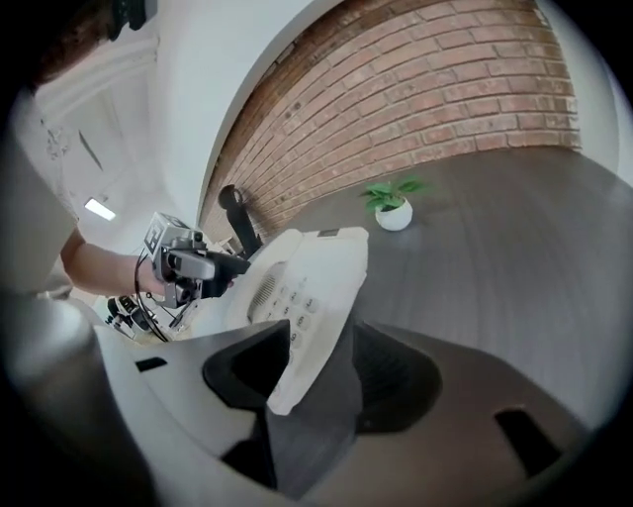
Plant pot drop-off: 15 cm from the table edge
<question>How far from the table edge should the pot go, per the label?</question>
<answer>The label says it should go 15 cm from the table edge.</answer>
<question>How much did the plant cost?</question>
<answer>Can't tell from the photo.</answer>
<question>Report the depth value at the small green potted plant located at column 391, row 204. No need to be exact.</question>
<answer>212 millimeters</answer>
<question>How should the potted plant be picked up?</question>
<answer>Gently, by its pot, kept upright.</answer>
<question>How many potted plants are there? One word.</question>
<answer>One</answer>
